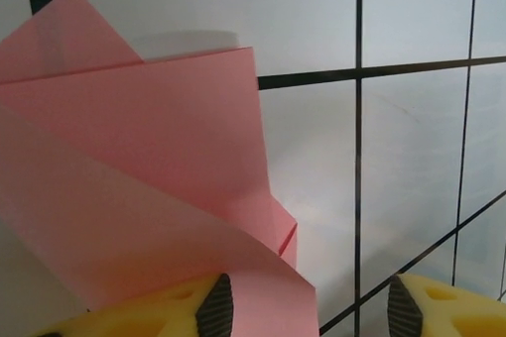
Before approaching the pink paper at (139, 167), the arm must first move 4.1 centimetres left and 2.7 centimetres up.
